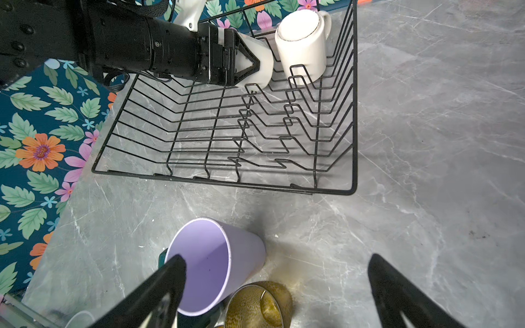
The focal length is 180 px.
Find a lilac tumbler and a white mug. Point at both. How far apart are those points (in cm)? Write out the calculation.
Lilac tumbler: at (210, 264), depth ≈ 26.5 cm
White mug: at (301, 43), depth ≈ 28.4 cm
Gap in the image plane ≈ 33.7 cm
Depth gap = 28.4 − 26.5 = 1.9 cm
Total distance = √(gap in the image plane² + depth gap²) = √(33.7² + 1.9²) = 33.8 cm
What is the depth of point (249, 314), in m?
0.255
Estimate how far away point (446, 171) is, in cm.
25.4
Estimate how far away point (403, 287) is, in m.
0.069
